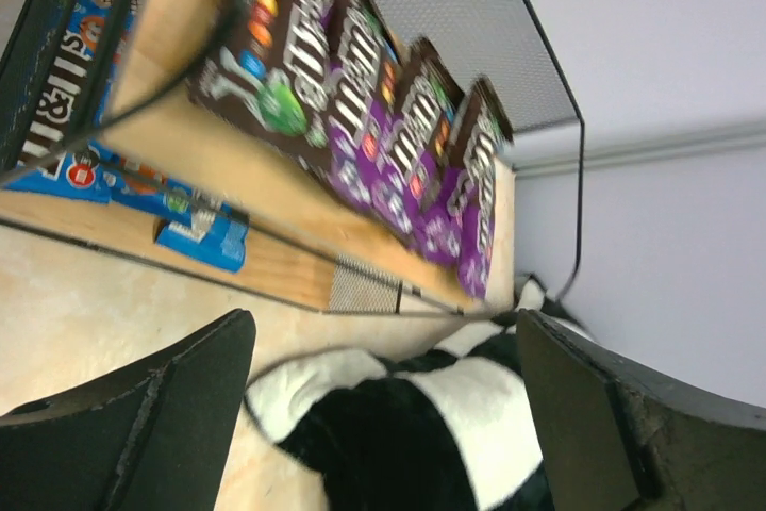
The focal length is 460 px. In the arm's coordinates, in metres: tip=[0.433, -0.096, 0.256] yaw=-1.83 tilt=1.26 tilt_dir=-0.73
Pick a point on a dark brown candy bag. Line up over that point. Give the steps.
Dark brown candy bag: at (259, 84)
Spot straight below the gripper: (73, 316)
Gap right in the picture ≈ -0.021 m, after correcting for the viewing angle (in raw pixels, the point is right of the landing spot)
Gap up in the picture ≈ 0.084 m
Picture right, in the arm's axes = (cos(yaw), sin(yaw)) = (cos(-1.83), sin(-1.83)) = (-0.256, -0.967)
Picture up, in the arm's axes = (-sin(yaw), cos(yaw)) = (0.967, -0.256)
Move = gap right * picture right + gap up * picture up = -0.021 * (-0.256, -0.967) + 0.084 * (0.967, -0.256) = (0.087, -0.001) m
Goal = tip + move = (0.433, -0.096) + (0.087, -0.001) = (0.520, -0.097) m
Distance to move = sqrt(0.087^2 + (-0.001)^2) = 0.087 m
Already lined up (within 0.02 m)? 0.087 >= 0.02, so no
